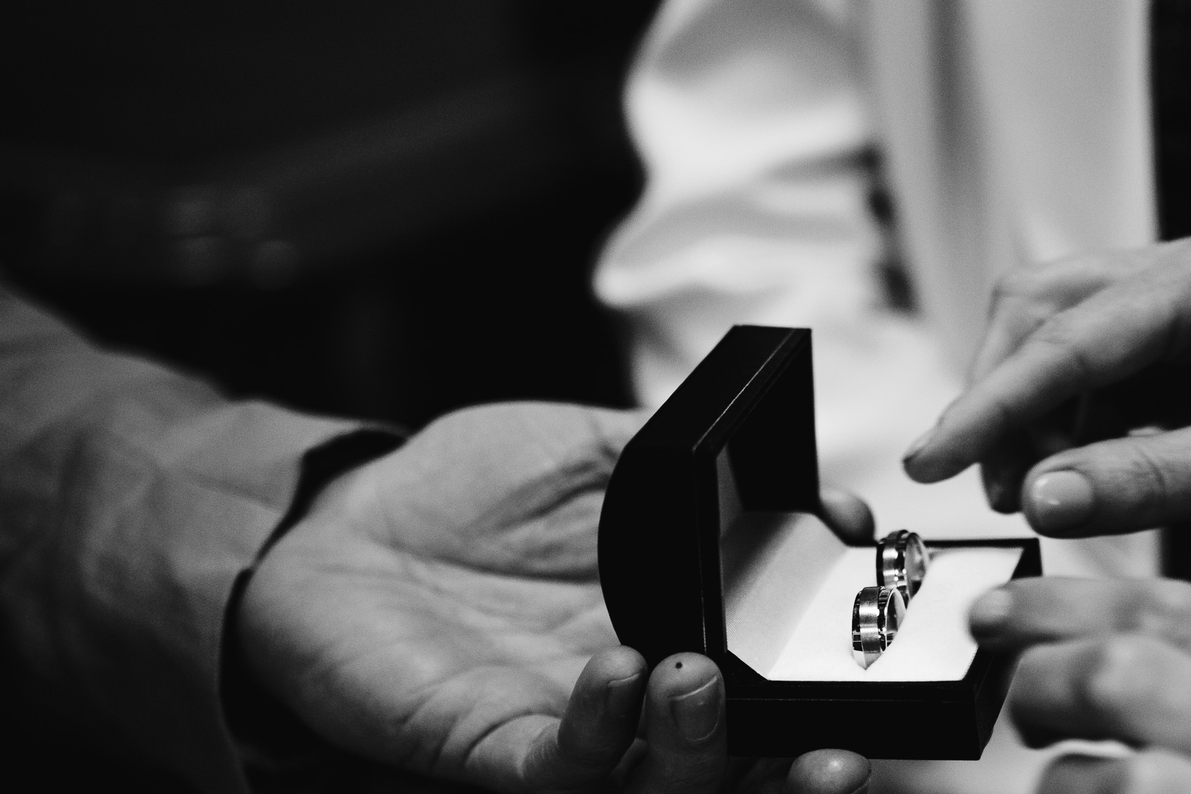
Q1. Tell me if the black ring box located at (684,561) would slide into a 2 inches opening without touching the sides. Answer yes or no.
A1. no

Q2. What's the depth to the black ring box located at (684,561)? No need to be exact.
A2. 18 inches

